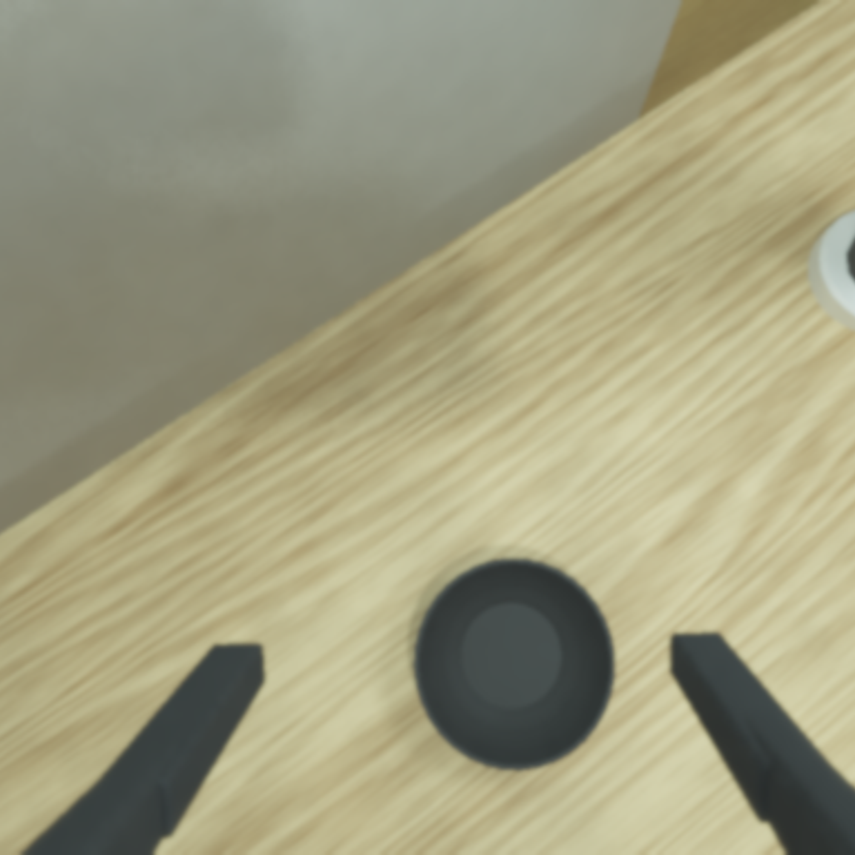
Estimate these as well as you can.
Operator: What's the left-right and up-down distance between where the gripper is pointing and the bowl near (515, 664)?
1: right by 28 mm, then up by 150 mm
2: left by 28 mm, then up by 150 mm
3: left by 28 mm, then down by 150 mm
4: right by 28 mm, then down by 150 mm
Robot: 4
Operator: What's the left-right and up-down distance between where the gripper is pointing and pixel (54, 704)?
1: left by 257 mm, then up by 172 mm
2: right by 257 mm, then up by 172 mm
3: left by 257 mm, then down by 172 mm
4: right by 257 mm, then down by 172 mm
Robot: 3
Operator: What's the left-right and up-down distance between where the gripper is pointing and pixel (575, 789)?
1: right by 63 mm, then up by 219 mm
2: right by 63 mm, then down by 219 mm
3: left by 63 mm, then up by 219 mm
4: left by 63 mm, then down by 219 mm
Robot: 2
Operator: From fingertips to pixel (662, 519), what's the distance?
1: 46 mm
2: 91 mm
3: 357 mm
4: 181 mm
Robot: 3
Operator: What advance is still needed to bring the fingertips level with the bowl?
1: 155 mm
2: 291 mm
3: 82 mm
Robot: 2
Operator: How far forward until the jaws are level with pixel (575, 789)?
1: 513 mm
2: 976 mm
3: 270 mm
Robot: 3
